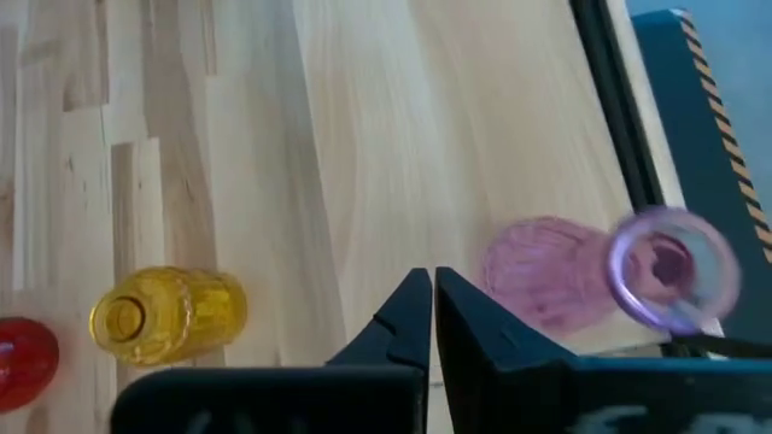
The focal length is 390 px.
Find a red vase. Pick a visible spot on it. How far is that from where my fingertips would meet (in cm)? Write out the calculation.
Where the fingertips would meet: pixel (432, 283), depth: about 10.9 cm
Red vase: pixel (28, 339), depth: about 28.7 cm
Ahead = object depth - fingertip depth = 28.7 - 10.9 = 17.8 cm
Right of the fingertips: about -28.2 cm
Down from the fingertips: about 7.3 cm
Distance = sqrt(ahead^2 + right^2 + down^2) = sqrt(17.8^2 + (-28.2)^2 + 7.3^2) = 34.1 cm
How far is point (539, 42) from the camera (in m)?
0.276
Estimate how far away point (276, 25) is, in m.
0.344
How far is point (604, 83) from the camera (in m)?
0.291
